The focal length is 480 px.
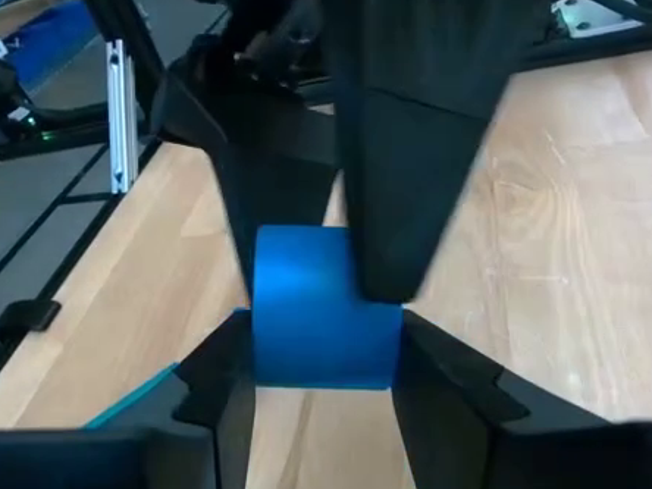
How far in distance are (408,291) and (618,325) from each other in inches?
7.59

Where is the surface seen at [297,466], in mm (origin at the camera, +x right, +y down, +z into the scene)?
(-14, 103, 220)

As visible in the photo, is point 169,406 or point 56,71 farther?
point 56,71

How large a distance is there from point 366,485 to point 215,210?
24.7 cm

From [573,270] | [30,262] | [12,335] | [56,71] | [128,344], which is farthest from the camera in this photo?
[56,71]

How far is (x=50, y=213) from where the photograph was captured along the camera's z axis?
2.17 metres

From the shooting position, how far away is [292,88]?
171 mm

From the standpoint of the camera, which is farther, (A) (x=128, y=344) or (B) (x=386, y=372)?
(A) (x=128, y=344)

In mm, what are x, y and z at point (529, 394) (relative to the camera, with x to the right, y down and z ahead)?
(28, 21, 70)

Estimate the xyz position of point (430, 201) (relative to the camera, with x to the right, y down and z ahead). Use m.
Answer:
(0.019, -0.008, 0.090)

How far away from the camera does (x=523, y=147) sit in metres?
0.35

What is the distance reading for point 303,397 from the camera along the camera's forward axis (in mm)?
246

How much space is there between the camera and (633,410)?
0.21m

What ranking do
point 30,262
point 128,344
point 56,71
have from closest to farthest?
point 128,344
point 30,262
point 56,71

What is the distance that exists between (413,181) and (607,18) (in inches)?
16.45

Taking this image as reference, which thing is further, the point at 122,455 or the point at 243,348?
the point at 243,348

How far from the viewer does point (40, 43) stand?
10.546ft

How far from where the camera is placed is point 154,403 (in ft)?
0.20

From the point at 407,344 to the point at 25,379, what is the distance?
0.31 m

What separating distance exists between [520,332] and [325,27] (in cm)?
20.4

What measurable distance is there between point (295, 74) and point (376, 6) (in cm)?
8.2

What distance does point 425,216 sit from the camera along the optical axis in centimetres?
8.9

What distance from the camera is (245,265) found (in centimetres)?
13.2
